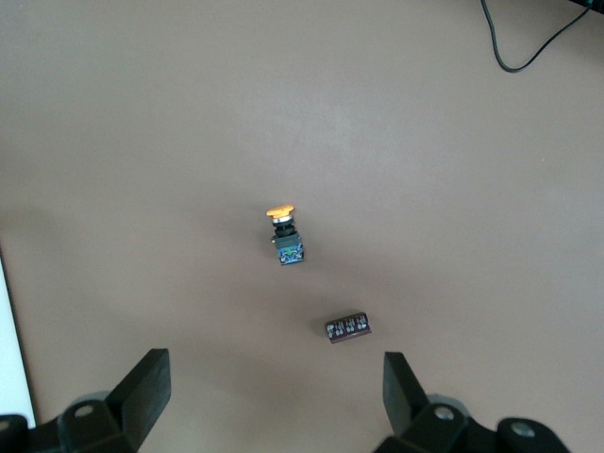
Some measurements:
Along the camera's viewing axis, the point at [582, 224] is 519 mm out.
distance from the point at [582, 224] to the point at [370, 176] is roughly 313 mm
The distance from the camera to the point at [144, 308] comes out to 570 mm.
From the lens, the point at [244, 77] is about 517 mm away.
